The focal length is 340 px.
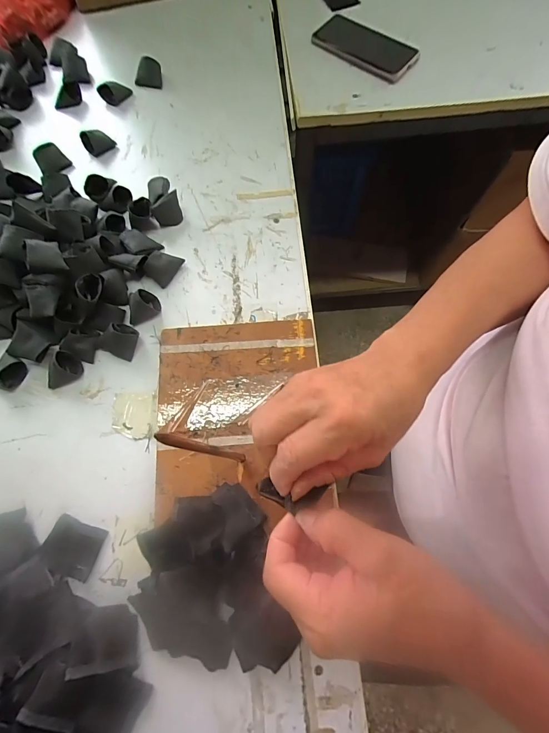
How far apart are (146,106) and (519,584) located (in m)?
0.725

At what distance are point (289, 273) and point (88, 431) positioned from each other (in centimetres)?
30.1

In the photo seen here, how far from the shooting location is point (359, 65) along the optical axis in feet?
1.791

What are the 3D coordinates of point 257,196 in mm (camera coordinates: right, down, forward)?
(-23, -235, 478)

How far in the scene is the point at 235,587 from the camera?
0.310 meters

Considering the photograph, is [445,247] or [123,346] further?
[445,247]

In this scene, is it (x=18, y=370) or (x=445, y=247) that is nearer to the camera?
(x=18, y=370)

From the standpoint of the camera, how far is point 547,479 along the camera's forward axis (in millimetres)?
200

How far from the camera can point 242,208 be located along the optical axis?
0.473 metres

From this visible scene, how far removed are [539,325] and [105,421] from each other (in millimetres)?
403

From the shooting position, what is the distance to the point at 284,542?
0.193 metres

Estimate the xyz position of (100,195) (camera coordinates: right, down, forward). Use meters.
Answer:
(-0.232, -0.228, 0.460)

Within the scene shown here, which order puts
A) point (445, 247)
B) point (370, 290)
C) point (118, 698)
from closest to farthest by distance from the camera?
point (118, 698) < point (445, 247) < point (370, 290)

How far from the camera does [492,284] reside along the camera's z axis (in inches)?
9.89

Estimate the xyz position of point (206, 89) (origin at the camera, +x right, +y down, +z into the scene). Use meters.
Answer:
(-0.122, -0.495, 0.617)

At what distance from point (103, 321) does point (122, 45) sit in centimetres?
59.9

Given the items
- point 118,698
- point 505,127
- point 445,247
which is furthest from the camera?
point 445,247

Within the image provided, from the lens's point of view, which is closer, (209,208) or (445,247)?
(209,208)

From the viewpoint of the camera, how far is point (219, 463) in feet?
1.173

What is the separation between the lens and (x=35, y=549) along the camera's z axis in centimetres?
33.3

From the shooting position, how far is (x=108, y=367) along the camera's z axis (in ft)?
1.325

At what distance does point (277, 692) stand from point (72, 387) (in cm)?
36.6

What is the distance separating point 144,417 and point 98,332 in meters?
0.124
